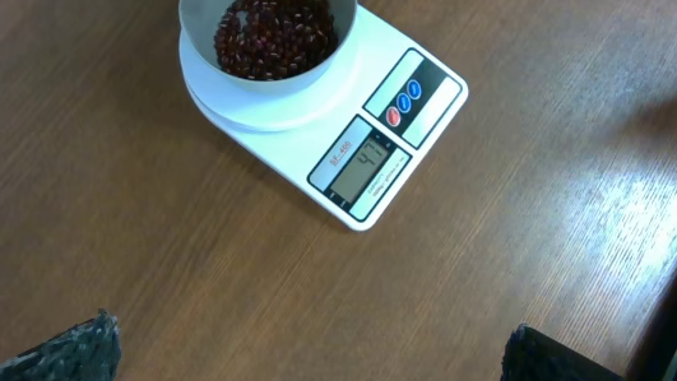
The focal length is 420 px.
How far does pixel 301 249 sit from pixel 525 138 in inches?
8.19

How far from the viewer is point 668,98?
36.4 centimetres

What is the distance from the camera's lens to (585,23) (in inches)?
14.89

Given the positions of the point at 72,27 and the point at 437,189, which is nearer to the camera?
the point at 437,189

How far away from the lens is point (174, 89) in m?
0.36

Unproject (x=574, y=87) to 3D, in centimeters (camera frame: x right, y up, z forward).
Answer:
(20.2, 8.8, 36.5)

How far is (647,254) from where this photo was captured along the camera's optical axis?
13.16 inches

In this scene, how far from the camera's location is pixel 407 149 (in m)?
0.33

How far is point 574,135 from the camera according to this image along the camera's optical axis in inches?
13.96

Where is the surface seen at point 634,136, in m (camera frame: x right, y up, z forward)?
(0.246, 0.045, 0.356)

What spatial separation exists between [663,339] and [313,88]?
1.066ft

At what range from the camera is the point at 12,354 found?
0.30 m

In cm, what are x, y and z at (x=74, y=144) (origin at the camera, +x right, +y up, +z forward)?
(-22.7, 3.9, 34.3)

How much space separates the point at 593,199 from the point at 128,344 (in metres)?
0.39

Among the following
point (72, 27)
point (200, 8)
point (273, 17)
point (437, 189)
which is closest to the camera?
point (200, 8)

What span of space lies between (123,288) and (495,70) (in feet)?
1.18

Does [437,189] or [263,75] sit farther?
[437,189]

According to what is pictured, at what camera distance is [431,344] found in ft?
1.03

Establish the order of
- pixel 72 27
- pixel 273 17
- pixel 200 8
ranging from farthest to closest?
pixel 72 27, pixel 273 17, pixel 200 8

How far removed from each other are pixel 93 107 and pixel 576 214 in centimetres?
41.5

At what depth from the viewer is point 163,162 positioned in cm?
34.1

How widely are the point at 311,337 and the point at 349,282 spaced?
0.167ft

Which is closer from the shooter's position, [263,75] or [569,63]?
[263,75]
